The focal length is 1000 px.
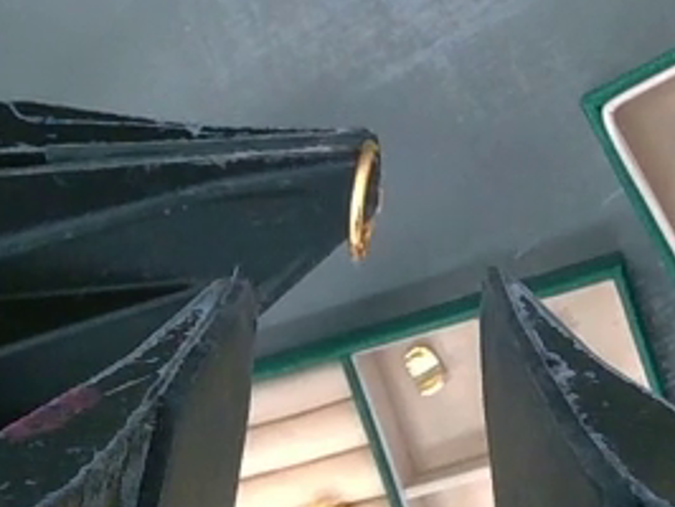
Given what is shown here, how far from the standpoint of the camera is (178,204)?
0.168 meters

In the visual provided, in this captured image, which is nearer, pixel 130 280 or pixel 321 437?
pixel 130 280

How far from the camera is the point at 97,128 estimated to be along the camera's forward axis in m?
0.180

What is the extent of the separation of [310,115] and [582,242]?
0.315ft

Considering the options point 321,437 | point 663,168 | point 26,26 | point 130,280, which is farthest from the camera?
point 26,26

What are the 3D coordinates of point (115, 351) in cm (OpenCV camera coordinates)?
(-3.9, 1.7, 18.0)

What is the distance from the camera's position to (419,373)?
32.0 centimetres

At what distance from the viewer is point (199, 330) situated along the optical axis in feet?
0.389

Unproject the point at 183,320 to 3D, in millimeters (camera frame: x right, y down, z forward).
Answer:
(-18, 8, 121)

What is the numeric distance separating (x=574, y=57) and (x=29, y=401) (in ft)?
0.639

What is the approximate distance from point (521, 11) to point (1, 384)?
0.645 ft

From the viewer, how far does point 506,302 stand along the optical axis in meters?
0.128

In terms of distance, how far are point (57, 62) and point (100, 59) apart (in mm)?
16

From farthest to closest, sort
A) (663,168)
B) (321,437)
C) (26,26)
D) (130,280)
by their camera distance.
1. (26,26)
2. (321,437)
3. (663,168)
4. (130,280)

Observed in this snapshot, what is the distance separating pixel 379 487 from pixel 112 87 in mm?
159

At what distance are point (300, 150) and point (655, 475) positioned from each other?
0.105 metres

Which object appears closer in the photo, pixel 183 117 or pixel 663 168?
pixel 663 168

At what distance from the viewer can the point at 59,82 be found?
0.343 metres

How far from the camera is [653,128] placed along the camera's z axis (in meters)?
0.291

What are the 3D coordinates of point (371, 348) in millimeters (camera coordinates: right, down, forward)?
(11, 29, 308)

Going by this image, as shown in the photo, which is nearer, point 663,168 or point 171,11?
point 663,168

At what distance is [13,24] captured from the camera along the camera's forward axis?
13.55 inches

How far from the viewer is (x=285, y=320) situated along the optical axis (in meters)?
0.336
